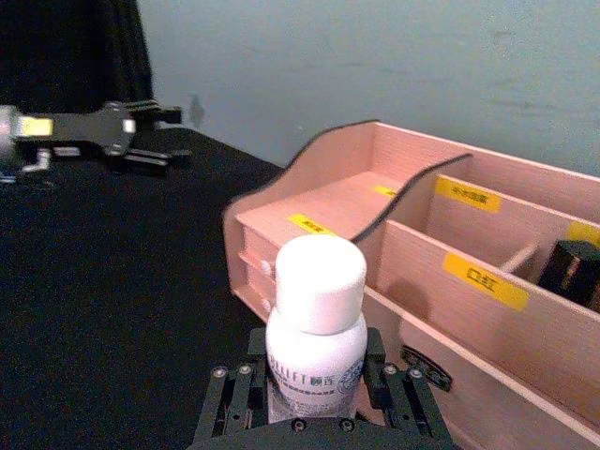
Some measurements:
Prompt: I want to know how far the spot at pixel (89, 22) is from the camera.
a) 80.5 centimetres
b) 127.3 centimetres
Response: a

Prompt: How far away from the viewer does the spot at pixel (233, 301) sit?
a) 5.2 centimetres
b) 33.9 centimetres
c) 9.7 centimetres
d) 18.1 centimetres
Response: b

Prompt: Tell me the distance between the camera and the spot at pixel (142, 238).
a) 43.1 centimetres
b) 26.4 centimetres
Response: a

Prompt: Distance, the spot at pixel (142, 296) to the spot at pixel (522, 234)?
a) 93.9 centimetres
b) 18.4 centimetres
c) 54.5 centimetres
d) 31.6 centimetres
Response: d

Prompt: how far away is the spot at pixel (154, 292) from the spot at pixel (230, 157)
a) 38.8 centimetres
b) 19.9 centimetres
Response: a

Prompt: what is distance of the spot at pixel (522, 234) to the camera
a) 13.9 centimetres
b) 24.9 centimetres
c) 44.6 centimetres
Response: b

